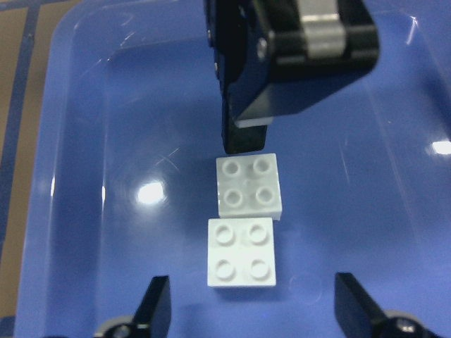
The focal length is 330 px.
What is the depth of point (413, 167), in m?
0.185
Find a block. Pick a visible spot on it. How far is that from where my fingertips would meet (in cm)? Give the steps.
Where the fingertips would meet: pixel (251, 286), depth ≈ 16.0 cm
Block: pixel (242, 260), depth ≈ 15.4 cm
Forward = object depth - fingertip depth = 15.4 - 16.0 = -0.6 cm
Right of the fingertips ≈ -0.5 cm
Down from the fingertips ≈ -1.4 cm
Total distance = √(forward² + right² + down²) = √((-0.6)² + (-0.5)² + (-1.4)²) = 1.6 cm
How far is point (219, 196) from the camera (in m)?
0.165
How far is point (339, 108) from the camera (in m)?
0.203
